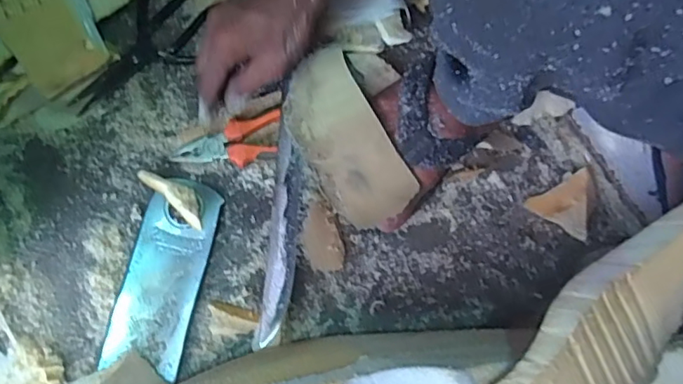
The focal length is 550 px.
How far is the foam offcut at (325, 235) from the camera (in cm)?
55.8
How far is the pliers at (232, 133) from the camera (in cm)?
56.9
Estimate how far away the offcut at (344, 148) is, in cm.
55.1
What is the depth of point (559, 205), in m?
0.560
